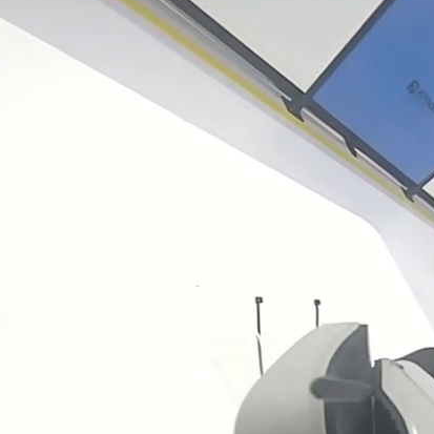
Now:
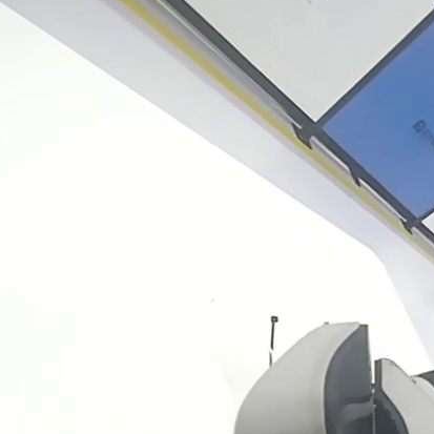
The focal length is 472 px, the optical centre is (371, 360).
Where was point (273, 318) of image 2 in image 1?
[258, 299]
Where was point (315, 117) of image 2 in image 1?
[305, 87]
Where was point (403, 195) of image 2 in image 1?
[401, 163]
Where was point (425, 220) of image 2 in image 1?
[426, 186]
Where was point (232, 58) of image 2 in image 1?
[214, 31]
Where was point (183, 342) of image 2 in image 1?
[167, 334]
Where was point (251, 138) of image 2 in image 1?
[241, 114]
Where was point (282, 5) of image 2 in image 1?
out of view
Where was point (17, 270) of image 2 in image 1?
out of view
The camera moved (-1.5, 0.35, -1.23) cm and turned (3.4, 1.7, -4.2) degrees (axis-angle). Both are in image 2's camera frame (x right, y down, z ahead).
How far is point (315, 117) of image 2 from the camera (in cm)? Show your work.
In image 1: (305, 87)
Lens distortion: small
Corrected for the turn = (305, 87) rotated by (-3.4, -1.7, 4.2) degrees = (312, 118)
Shift in x = 312 - 315 = -3 px, too small to triangulate
Depth ≈ 227.5 cm
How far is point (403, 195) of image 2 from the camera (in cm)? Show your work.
In image 1: (401, 163)
Lens distortion: small
Corrected for the turn = (401, 163) rotated by (-3.4, -1.7, 4.2) degrees = (399, 198)
Shift in x = 399 - 403 = -4 px, too small to triangulate
Depth ≈ 298.8 cm
